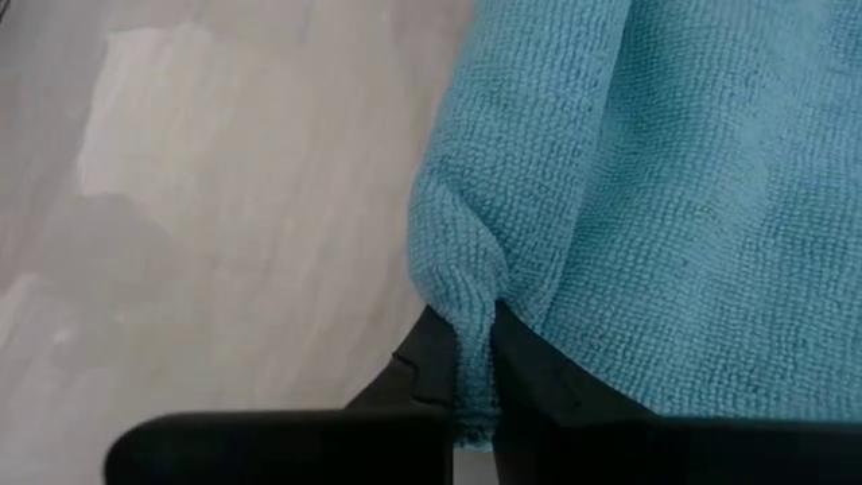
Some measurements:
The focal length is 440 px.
Operator: Give the sideways, vertical and forward/back distances from the fingertips to the cloth at (636,204).
Robot: right: 4.4 cm, up: 2.5 cm, forward: 1.8 cm
